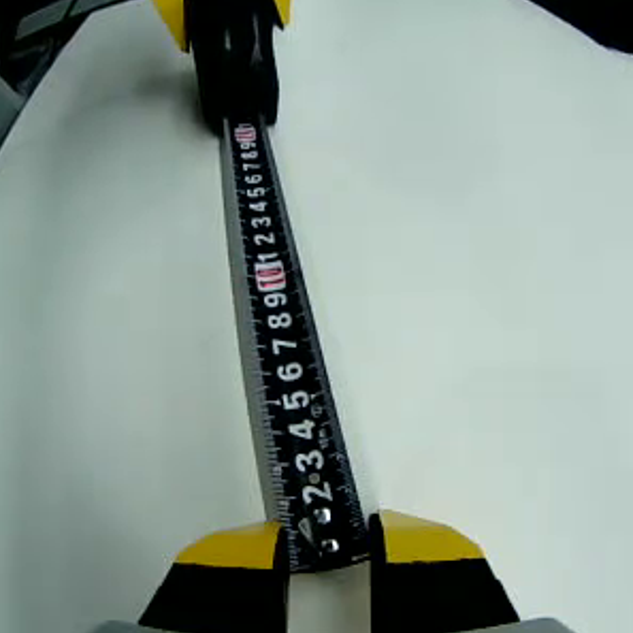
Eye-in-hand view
The estimated width of the tape measure is 2.6 cm.
The range from the camera to the tape measure is 13.6 cm.
